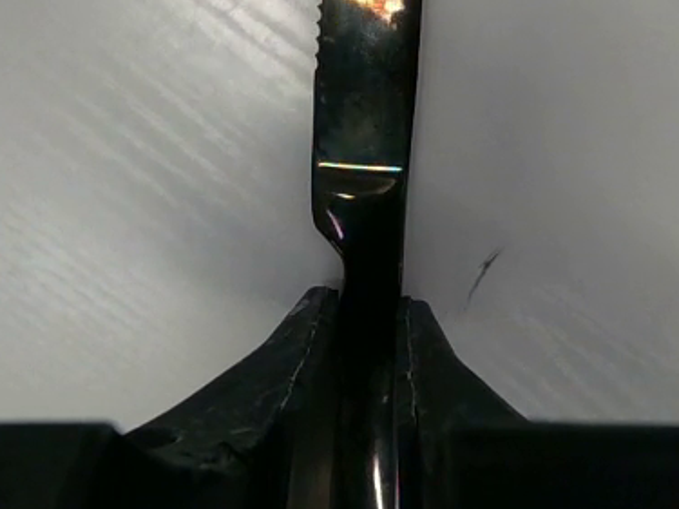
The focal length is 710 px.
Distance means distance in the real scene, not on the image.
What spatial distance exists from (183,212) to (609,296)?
93 mm

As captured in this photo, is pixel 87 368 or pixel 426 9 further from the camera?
pixel 87 368

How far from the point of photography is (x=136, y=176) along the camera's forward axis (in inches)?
5.93

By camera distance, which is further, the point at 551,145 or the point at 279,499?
the point at 551,145

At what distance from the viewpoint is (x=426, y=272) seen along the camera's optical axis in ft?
0.498

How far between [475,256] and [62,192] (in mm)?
88

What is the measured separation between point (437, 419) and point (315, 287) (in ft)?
0.229

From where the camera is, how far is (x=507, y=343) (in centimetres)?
15.5

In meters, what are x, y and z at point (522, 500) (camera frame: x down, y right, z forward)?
(0.011, 0.008, 0.032)

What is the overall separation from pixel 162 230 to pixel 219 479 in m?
0.107

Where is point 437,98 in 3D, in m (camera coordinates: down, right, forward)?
(-0.031, 0.020, 0.142)

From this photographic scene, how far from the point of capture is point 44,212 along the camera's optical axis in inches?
6.07

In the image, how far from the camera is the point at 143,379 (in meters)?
0.164

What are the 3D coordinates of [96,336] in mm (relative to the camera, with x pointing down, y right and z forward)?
(18, -53, 161)

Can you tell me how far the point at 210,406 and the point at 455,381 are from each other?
3.2 centimetres

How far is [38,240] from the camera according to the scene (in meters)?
0.156

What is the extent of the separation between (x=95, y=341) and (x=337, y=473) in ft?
0.199

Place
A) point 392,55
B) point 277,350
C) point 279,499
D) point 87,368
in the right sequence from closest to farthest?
1. point 279,499
2. point 277,350
3. point 392,55
4. point 87,368

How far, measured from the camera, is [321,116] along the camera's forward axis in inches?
5.42

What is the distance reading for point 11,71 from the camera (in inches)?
5.75

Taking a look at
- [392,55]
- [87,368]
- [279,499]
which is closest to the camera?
[279,499]

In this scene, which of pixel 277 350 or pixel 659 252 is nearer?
pixel 277 350

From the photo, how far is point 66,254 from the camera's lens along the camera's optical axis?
0.156 metres
